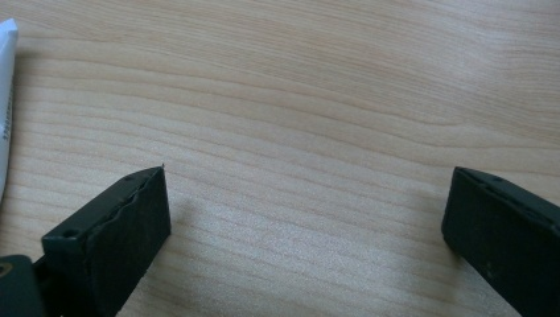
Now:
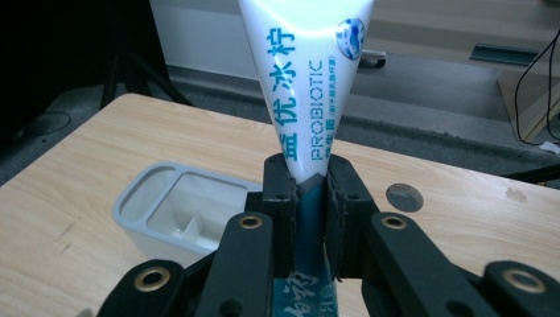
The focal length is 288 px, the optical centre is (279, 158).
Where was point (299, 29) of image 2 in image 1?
moved
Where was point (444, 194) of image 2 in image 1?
out of view
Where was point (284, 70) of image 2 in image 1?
moved
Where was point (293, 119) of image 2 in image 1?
moved
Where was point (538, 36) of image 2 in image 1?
out of view
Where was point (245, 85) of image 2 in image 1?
out of view
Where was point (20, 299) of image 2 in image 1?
out of view
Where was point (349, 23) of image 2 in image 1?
moved
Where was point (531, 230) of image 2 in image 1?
out of view
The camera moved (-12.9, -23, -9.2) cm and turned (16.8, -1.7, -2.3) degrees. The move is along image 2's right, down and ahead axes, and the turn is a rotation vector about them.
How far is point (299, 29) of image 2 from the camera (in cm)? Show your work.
Same point in image 1: it moved, so can't triangulate
Depth by eye ≈ 7.5 cm
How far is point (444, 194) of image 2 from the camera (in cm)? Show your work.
Same point in image 1: out of view, so can't triangulate
Depth by eye ≈ 39.6 cm
